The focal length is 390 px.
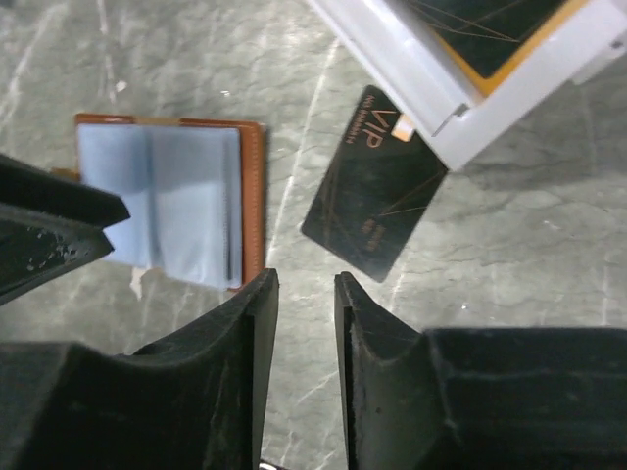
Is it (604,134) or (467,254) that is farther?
(467,254)

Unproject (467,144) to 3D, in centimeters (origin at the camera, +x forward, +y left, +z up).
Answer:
(12.9, -4.9, 3.0)

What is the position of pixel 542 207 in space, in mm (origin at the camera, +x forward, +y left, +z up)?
(163, -94, 11)

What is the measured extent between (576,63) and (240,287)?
0.644 feet

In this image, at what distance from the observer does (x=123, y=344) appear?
0.308 m

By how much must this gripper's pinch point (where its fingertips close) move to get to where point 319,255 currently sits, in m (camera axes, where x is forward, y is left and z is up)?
(0.064, -0.003, 0.004)

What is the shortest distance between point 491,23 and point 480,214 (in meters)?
0.078

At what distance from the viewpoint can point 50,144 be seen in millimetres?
295

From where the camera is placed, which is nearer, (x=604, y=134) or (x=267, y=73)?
(x=604, y=134)

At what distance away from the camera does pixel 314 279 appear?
218mm

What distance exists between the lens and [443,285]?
0.616 ft

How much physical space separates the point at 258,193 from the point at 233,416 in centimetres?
15.2

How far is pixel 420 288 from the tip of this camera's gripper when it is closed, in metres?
0.070

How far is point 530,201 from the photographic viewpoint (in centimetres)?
16.4

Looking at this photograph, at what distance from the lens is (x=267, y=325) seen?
12.6 cm

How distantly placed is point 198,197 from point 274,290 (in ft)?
0.355

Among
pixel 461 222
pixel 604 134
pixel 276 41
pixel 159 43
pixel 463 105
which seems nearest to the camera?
pixel 463 105

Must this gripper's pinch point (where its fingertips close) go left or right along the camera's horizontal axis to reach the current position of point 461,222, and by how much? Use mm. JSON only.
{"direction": "right", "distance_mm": 68}

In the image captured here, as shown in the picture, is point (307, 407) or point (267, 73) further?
point (307, 407)

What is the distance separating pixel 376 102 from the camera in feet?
0.601

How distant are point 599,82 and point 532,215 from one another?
0.184ft

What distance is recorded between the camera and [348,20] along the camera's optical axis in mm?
144

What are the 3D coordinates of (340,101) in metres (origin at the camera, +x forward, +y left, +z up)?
(0.191, -0.010, 0.065)

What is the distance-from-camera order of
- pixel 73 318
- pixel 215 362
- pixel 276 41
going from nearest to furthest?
pixel 215 362 → pixel 276 41 → pixel 73 318

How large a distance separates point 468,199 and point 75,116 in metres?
0.266

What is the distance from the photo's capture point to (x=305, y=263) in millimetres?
219

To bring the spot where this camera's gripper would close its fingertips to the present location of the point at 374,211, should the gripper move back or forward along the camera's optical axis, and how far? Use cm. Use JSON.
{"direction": "forward", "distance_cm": 4.5}
